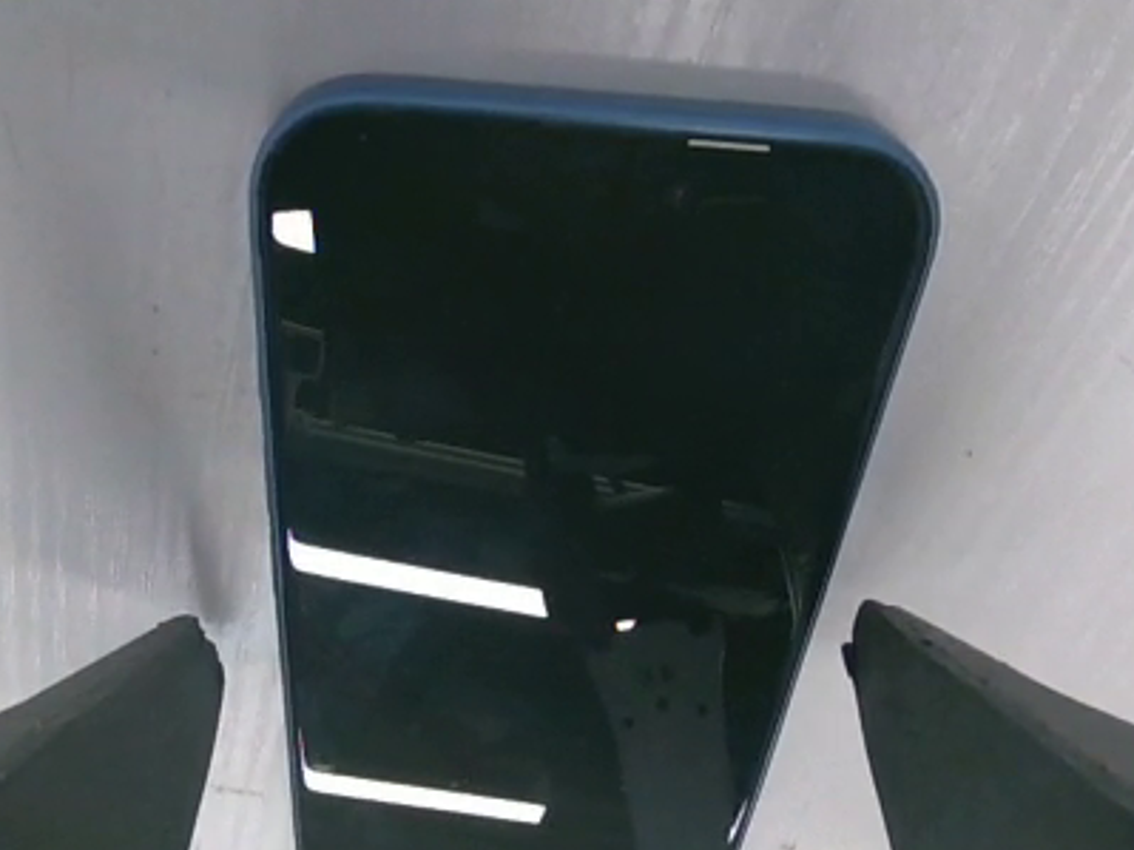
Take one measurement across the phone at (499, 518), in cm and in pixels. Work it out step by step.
Physical size: about 7.1 cm
Endpoints: (270, 502), (837, 543)
Apparent size = sqrt((837 - 270)^2 + (543 - 502)^2) = 568 px
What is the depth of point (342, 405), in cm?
12.5
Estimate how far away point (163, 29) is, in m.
0.108
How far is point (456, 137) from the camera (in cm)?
10.8
